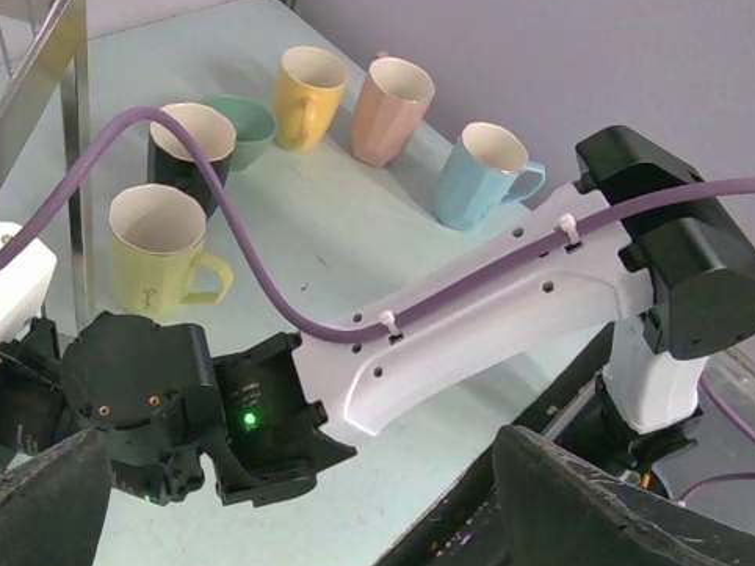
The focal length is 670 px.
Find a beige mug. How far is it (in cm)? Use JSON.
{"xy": [160, 223], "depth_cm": 60.9}
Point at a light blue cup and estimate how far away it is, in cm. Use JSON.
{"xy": [487, 163], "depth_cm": 79.4}
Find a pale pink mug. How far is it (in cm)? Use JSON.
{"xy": [395, 97], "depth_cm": 76.5}
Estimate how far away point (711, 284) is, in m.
0.30
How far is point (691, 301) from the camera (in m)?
0.31
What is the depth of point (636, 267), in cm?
30.5
